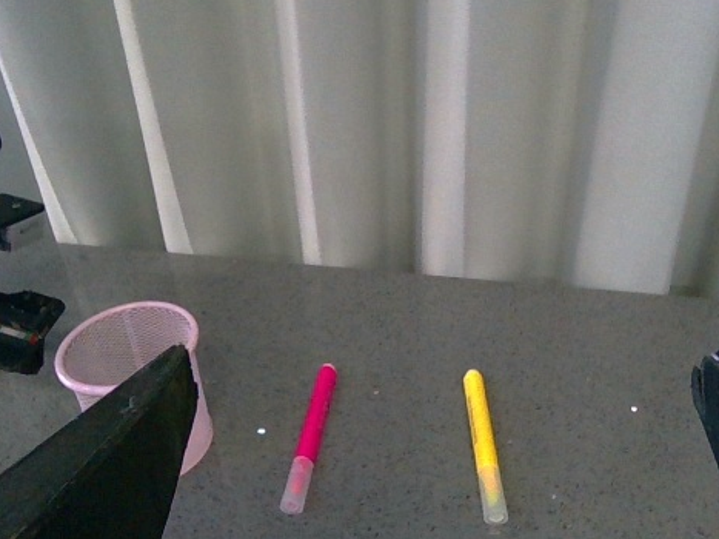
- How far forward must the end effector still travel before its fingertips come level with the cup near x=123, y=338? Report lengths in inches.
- The cup near x=123, y=338 is 10.6 inches ahead.
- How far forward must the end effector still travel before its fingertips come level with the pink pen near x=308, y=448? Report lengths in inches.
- The pink pen near x=308, y=448 is 9.1 inches ahead.
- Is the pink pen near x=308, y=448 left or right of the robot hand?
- It's left for the pink pen near x=308, y=448.
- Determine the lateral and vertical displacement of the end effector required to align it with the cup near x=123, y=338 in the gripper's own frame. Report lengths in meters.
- It's 0.200 meters left and 0.222 meters down in the gripper's frame.
